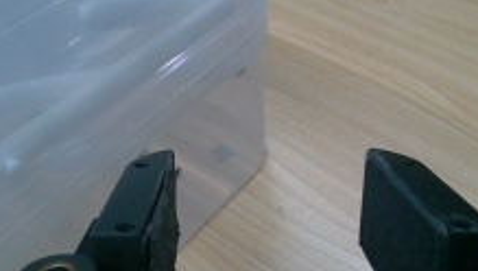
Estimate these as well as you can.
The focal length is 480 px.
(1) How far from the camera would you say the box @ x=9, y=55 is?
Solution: 13.3 cm.
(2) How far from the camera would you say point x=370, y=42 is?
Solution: 34.3 cm.
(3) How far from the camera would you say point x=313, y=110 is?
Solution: 30.5 cm.
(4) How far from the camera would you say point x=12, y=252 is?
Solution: 15.1 cm.
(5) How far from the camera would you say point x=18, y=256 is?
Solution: 15.5 cm.
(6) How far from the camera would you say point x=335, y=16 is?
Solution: 36.6 cm.
